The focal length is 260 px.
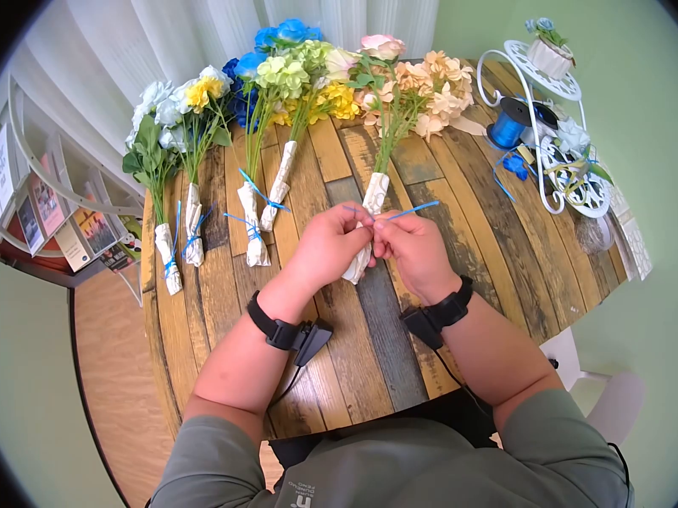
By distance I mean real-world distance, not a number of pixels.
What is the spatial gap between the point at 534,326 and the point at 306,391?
40.8cm

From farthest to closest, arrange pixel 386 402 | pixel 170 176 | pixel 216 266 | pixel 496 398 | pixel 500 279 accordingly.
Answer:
pixel 170 176
pixel 216 266
pixel 500 279
pixel 386 402
pixel 496 398

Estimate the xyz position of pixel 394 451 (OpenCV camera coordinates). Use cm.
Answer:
(7.2, 27.0, 27.5)

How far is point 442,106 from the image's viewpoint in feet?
1.365

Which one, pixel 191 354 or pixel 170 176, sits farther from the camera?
pixel 170 176

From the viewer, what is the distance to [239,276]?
1.418 ft

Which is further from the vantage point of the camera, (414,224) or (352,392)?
(352,392)

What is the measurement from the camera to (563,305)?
0.357 metres

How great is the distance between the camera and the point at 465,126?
0.496 m

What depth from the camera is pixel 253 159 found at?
0.463 meters

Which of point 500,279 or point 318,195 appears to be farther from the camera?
point 318,195

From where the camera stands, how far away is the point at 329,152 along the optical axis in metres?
0.497

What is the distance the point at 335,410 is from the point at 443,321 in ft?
0.696

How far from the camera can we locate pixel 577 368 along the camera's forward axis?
1.739ft

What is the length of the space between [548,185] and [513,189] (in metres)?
0.128

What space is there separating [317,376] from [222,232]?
12.21 inches

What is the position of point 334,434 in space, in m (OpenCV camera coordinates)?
(-0.014, 0.343, 0.410)

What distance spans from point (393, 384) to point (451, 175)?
1.289 ft

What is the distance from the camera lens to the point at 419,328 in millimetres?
330

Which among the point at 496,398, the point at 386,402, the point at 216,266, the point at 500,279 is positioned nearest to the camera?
the point at 496,398

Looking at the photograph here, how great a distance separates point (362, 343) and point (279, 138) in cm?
44.6

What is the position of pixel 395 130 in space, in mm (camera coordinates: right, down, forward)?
(93, -211, 402)

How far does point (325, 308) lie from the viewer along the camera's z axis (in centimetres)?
40.5
